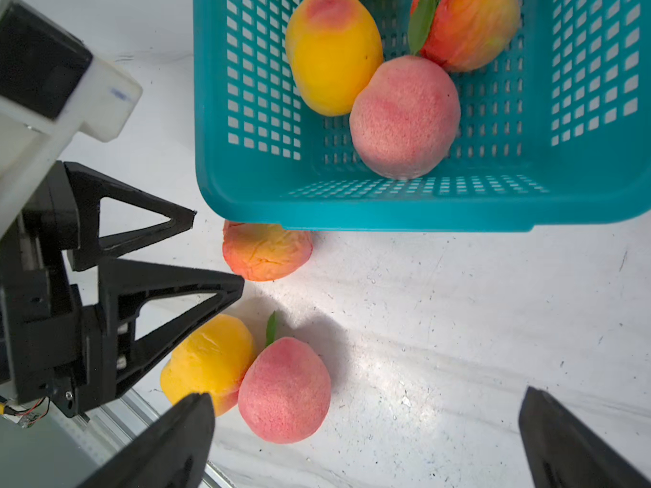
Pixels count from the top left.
How far do I shift left or right to line up with the teal perforated plastic basket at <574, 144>?
Right 130 millimetres
Compute the lateral displacement of the peach at <475, 23> from the center of the fingertips.
Right 66 millimetres
How much more must the gripper move forward for its fingers to be level with the peach at <475, 23>?
Approximately 169 millimetres
The teal perforated plastic basket: how far in front of the fingers, along the direction the hand points?
Approximately 141 millimetres
